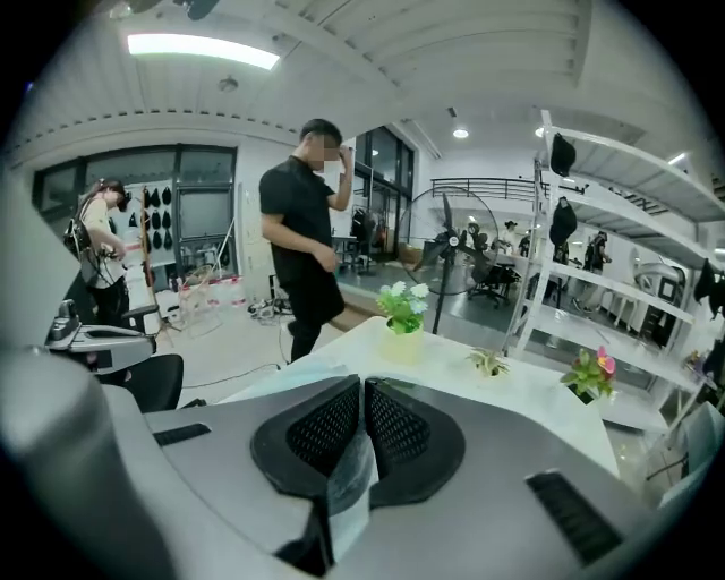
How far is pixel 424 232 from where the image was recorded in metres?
1.17

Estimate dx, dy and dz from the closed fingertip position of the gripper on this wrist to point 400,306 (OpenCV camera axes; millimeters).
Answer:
(87, -24, 259)

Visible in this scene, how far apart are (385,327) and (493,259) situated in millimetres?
1186

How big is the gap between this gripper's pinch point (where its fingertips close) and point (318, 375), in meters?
0.26

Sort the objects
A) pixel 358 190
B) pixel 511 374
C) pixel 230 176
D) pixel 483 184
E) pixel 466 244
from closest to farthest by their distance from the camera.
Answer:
1. pixel 511 374
2. pixel 466 244
3. pixel 230 176
4. pixel 358 190
5. pixel 483 184

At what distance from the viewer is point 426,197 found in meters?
1.05

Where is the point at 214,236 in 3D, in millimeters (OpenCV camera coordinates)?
(-2315, -885, 2093)

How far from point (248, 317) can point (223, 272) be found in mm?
1028

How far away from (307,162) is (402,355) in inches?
38.40

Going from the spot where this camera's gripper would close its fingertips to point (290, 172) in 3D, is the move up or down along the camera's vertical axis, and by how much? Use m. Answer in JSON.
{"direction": "up", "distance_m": 0.612}

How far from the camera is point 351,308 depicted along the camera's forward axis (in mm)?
2205

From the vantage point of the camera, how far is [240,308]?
6.738 feet

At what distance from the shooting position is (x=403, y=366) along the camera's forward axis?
14.33 inches

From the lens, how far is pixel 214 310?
1.87m

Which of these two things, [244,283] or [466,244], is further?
[244,283]

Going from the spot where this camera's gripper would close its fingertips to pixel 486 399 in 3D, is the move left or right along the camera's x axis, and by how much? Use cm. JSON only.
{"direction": "right", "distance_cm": 24.8}

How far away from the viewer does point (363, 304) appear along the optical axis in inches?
86.84

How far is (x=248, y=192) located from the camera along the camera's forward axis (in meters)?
1.79

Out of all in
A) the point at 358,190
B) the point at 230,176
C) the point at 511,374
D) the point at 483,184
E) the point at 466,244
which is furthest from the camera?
the point at 483,184

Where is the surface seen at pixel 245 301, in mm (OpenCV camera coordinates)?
(-1643, 123, 2102)

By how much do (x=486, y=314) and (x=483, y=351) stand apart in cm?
189.3

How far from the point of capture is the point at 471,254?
1.09 m

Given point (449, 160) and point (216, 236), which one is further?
point (449, 160)

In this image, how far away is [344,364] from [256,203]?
2.48 m

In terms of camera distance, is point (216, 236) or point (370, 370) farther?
point (216, 236)

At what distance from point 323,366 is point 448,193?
4.162 feet

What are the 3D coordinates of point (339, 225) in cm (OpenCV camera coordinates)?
(-52.0, -142.9, 348.7)
